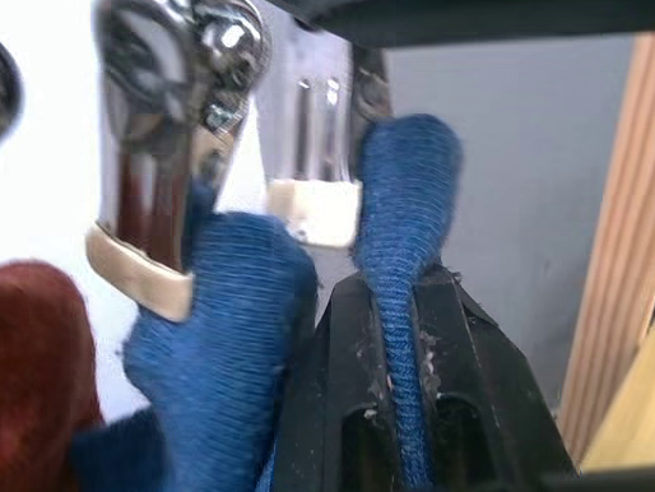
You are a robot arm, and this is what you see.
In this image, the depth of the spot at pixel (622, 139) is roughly 11.2 inches.
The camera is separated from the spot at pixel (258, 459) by 3.2 inches.
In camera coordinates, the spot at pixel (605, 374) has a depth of 13.5 inches.
